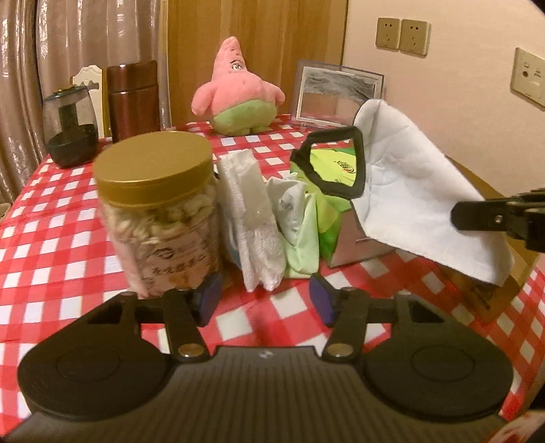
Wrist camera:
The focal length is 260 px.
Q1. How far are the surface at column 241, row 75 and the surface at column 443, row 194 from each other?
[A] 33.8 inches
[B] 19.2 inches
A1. B

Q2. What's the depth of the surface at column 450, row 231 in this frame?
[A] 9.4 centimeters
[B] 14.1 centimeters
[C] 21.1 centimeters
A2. B

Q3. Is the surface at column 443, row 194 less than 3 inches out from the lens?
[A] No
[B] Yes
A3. A

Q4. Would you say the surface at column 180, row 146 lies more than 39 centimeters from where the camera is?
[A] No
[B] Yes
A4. A

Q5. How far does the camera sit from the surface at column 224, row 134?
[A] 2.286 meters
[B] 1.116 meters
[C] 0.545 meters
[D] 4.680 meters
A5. C

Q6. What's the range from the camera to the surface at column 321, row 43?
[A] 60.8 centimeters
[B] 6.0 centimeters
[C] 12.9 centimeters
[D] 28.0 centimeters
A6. A

